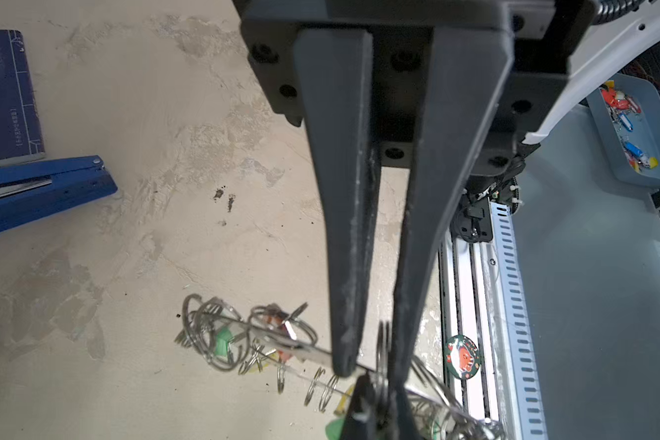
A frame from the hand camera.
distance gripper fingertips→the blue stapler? ~42.3 cm
